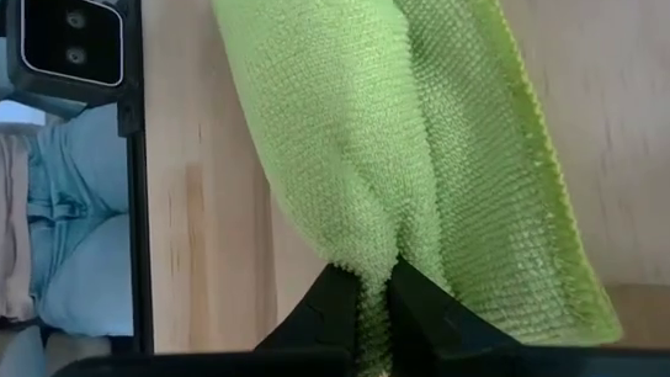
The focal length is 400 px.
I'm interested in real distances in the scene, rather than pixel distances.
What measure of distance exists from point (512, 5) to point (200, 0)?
13.8 cm

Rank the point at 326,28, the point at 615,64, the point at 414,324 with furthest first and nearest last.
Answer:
1. the point at 326,28
2. the point at 615,64
3. the point at 414,324

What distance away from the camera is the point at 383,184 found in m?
0.10

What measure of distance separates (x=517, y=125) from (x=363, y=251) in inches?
1.90

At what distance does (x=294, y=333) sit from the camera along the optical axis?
0.06m

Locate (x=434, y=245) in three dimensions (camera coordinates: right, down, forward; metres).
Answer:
(0.026, 0.015, 0.105)

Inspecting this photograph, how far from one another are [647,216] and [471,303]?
0.04 metres

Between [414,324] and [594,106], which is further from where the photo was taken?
[594,106]

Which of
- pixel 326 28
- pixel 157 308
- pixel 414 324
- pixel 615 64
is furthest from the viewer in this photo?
pixel 157 308

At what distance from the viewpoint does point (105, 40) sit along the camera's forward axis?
0.20 metres

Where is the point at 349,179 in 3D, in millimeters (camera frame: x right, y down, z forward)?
(4, -2, 103)

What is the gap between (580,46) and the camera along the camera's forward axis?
9.3 cm

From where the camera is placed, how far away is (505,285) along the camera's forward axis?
0.318ft

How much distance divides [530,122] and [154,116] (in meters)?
0.18

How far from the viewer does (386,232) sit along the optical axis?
0.10 m

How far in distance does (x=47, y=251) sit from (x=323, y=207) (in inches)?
25.78

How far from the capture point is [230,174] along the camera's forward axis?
166 mm

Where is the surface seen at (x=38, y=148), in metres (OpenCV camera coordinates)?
(-0.447, -0.060, 0.589)

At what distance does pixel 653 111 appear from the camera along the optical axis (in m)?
0.09

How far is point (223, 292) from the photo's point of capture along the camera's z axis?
0.549 feet

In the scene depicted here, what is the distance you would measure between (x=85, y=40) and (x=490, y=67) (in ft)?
0.61

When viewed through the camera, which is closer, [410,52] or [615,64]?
[615,64]

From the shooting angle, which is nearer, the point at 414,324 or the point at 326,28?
the point at 414,324
